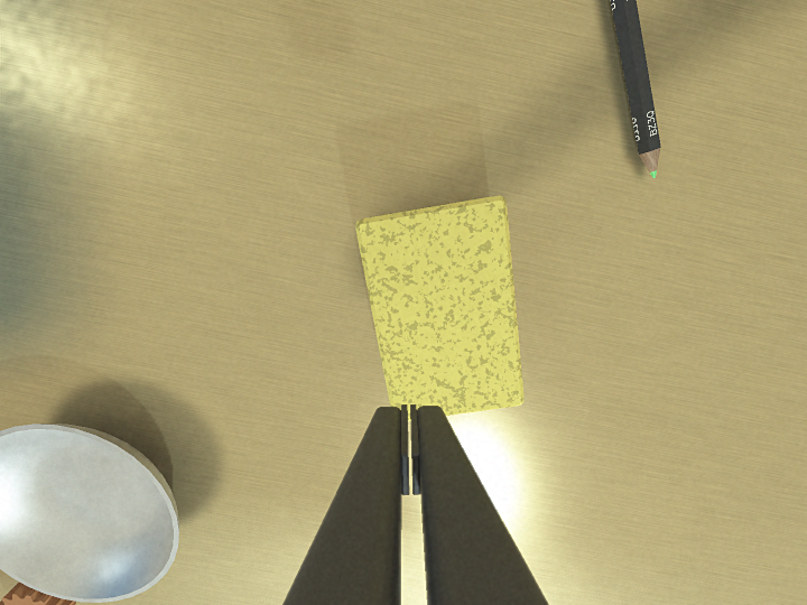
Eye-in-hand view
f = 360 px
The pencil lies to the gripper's right.
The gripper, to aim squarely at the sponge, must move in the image up.
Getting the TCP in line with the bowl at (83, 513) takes 0.210 m left and 0.126 m down.
